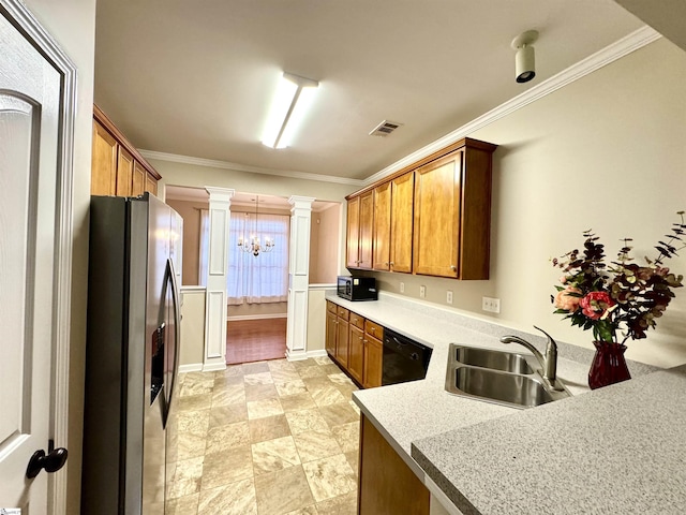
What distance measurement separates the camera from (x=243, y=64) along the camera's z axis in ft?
5.74

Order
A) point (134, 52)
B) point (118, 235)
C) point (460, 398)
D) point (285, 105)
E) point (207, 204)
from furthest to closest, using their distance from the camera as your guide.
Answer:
point (207, 204), point (285, 105), point (134, 52), point (460, 398), point (118, 235)

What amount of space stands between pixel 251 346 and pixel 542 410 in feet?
14.4

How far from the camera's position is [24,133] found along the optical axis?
722mm

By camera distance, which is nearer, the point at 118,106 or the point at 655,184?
the point at 655,184

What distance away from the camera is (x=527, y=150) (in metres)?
2.03

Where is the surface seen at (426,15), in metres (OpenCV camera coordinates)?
(0.39, -1.14, 1.36)

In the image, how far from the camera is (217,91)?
2.04m

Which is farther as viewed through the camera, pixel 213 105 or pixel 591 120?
pixel 213 105

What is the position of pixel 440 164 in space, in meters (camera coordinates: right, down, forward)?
(0.80, -0.76, 2.38)

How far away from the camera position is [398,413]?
1109mm

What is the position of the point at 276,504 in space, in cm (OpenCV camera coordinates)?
(-39, 145, 169)

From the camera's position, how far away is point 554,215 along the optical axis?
1853mm

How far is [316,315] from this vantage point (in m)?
4.17

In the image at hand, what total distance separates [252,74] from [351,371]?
117 inches

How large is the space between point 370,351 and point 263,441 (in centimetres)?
121

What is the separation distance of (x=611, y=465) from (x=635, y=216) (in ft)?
4.77

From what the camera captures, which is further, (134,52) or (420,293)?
(420,293)

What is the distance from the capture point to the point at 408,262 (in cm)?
275

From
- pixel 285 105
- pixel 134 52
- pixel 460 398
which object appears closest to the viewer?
pixel 460 398

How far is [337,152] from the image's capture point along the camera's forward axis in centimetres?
320

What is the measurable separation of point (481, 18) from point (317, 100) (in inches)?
45.2

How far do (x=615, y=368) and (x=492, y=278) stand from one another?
107 centimetres
